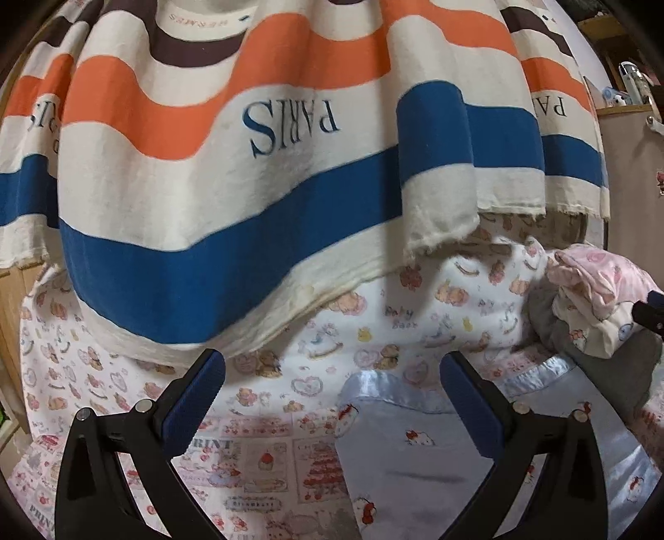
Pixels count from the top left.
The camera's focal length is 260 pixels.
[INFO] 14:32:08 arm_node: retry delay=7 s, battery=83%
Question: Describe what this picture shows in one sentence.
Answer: A striped cloth with lettering on it hangs above a bed covered with pink cartoon-print fabric, with a light blue cloth and some bundled fabric on the right and two dark gripper jaws at the bottom.

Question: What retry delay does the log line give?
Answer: The retry delay is 7 s.

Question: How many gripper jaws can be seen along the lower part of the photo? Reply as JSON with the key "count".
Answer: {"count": 2}

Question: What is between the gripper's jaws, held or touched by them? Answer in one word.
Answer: Nothing

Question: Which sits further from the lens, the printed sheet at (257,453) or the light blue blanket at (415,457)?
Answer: the printed sheet

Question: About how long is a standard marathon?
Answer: About 42.2 kilometres

